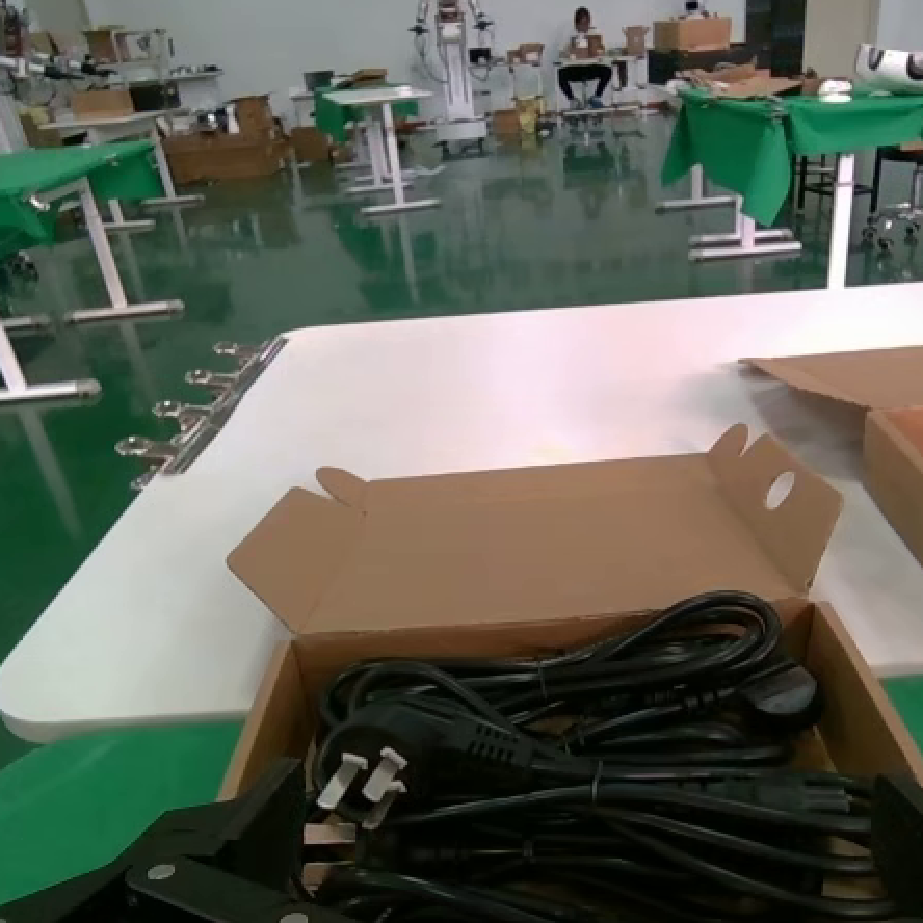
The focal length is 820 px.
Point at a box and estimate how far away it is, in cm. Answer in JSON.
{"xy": [695, 32], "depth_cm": 394.7}
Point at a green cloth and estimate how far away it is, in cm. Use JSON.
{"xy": [743, 142], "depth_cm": 272.7}
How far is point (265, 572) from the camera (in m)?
0.399
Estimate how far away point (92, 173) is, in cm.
329.3
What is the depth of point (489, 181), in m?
5.862
